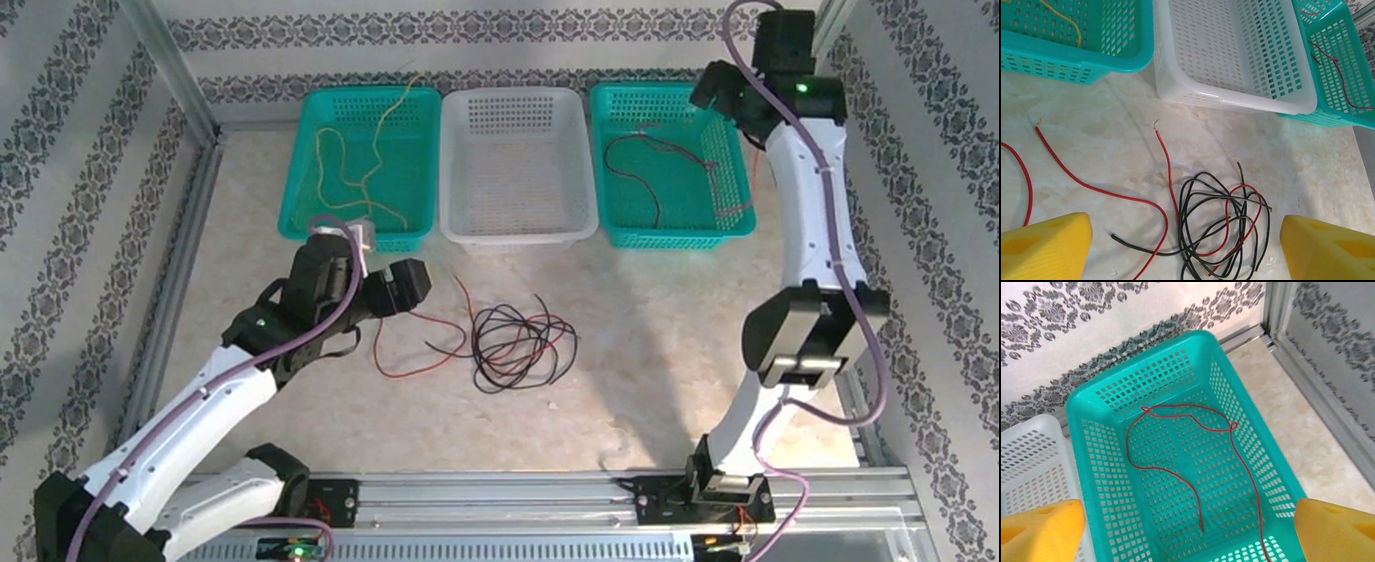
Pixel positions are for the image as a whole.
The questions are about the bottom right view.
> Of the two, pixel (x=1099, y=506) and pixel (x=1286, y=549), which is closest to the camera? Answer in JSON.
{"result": "pixel (x=1286, y=549)"}
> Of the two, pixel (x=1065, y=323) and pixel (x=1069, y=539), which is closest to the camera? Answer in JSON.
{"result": "pixel (x=1069, y=539)"}
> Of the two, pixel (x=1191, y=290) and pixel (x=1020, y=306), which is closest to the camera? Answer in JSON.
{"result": "pixel (x=1020, y=306)"}
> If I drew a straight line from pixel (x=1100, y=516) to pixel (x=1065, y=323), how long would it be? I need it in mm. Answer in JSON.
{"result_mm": 272}
